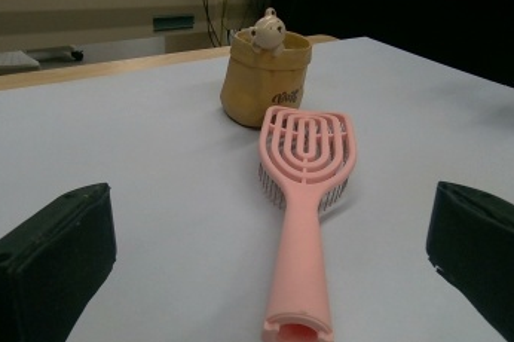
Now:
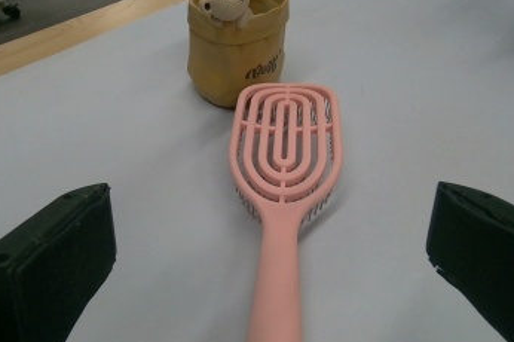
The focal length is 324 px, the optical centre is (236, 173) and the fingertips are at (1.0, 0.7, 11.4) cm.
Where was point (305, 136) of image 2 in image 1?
[323, 140]
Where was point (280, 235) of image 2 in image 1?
[303, 209]
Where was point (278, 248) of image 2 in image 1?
[301, 219]
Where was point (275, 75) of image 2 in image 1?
[295, 106]
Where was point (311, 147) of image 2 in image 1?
[329, 147]
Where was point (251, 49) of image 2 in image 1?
[280, 77]
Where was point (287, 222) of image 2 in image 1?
[309, 199]
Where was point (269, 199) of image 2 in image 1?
[293, 180]
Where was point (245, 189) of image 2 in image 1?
[273, 170]
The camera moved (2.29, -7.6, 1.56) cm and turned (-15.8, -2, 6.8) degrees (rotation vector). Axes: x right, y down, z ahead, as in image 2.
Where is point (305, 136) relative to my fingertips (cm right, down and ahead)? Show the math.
Same point in image 1: (323, 140)
Lens distortion: small
Without the rotation = (323, 140) rotated by (15.8, 2, -6.8) degrees = (332, 32)
Disparity in y = 32 - 136 = -104 px
Pixels from centre = 32 - 173 = -141 px
Depth = (focal length * move down - pixels from centre * move ahead) / disparity = (324 * (-7.6) - (-141) * 1.56) / (-104) = (-2462.4 - (-219.96)) / (-104) = -2242.44 / (-104) = 21.6 cm
Right of the camera = (x - centre x) * depth / focal length = (305 - 236) * 21.6 / 324 = 4.6 cm
Down from the camera = (y - centre y) * depth / focal length = (136 - 173) * 21.6 / 324 = -2.5 cm
Offset = (right, down, depth) - fingertips = (4.6, -2.5, 21.6) - (1.0, 0.7, 11.4) = (3.6, -3.2, 10.2) cm
If I closed now, would that point be between the fingertips? no
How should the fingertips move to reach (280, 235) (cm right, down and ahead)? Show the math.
Same point in image 1: (303, 209)
Lens distortion: small
Without the rotation = (303, 209) rotated by (15.8, 2, -6.8) degrees = (314, 110)
Disparity in y = 110 - 235 = -125 px
Pixels from centre = 110 - 173 = -63 px
Depth = (focal length * move down - pixels from centre * move ahead) / disparity = (324 * (-7.6) - (-63) * 1.56) / (-125) = (-2462.4 - (-98.28)) / (-125) = -2364.12 / (-125) = 18.9 cm
Right of the camera = (x - centre x) * depth / focal length = (280 - 236) * 18.9 / 324 = 2.6 cm
Down from the camera = (y - centre y) * depth / focal length = (235 - 173) * 18.9 / 324 = 3.6 cm
Offset = (right, down, depth) - fingertips = (2.6, 3.6, 18.9) - (1.0, 0.7, 11.4) = (1.6, 2.9, 7.5) cm
If I closed now, would that point be between the fingertips? no
